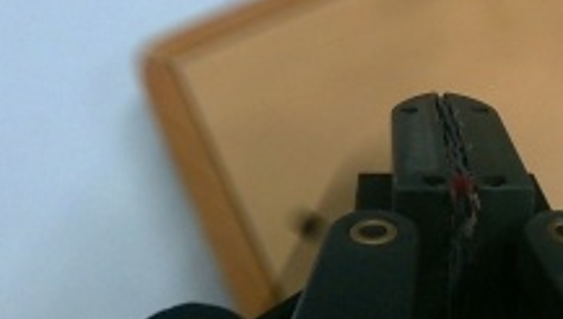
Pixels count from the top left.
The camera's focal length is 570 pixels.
Query: Find the depth of point [131, 193]. In cm, please.
Result: Somewhere near 15.4 cm.
Query: What's the camera depth reading for point [393, 86] (cm)?
Result: 12.4 cm from the camera.
Query: How much is the distance from point [81, 317] to point [169, 177] (cm)?
Result: Roughly 3.8 cm in a straight line.
Query: Need depth of point [81, 317] from the camera. In cm, please.
Result: Estimated at 14.3 cm.
Query: How far is point [169, 177] from me, looking through this camera (cm)?
Result: Depth: 15.4 cm.
